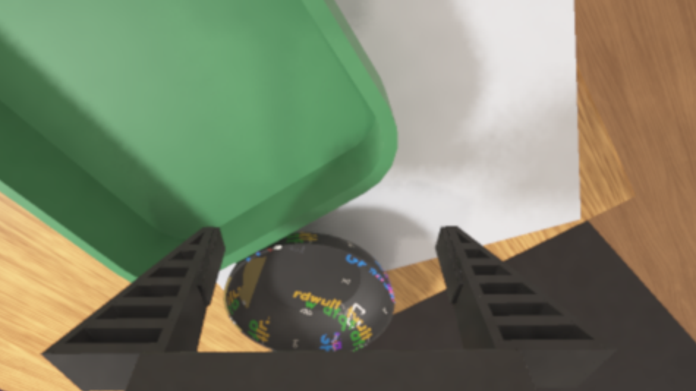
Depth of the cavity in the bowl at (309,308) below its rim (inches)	1.0
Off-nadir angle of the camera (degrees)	34
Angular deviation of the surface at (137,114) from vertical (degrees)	90
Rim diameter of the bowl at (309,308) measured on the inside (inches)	4.0
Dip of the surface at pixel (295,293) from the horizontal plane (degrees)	0
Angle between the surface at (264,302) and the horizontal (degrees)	32
